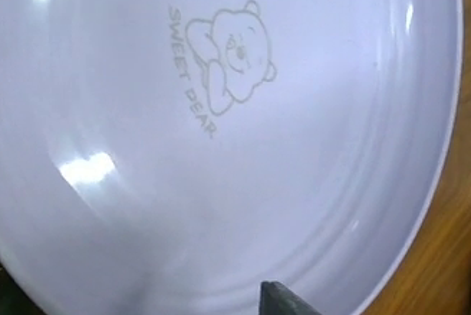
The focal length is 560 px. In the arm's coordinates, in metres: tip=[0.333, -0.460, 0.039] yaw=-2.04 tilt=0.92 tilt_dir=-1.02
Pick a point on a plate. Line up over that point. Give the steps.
Plate: pixel (190, 53)
Spot straight below the gripper: (120, 285)
Error right in the image ≈ 0.028 m
Error up in the image ≈ 0.067 m
Image right, in the arm's axes = (cos(yaw), sin(yaw)) = (cos(-2.04), sin(-2.04)) = (-0.452, -0.892)
Image up, in the arm's axes = (-sin(yaw), cos(yaw)) = (0.892, -0.452)
Move = error right × image right + error up × image up = 0.028 × (-0.452, -0.892) + 0.067 × (0.892, -0.452) = (0.047, -0.055) m
New position = tip + move = (0.333, -0.460) + (0.047, -0.055) = (0.380, -0.515) m
Length of the move = √(0.047² + (-0.055)²) = 0.072 m
Lined up before the move (within 0.02 m)? 0.072 ≥ 0.02, so no
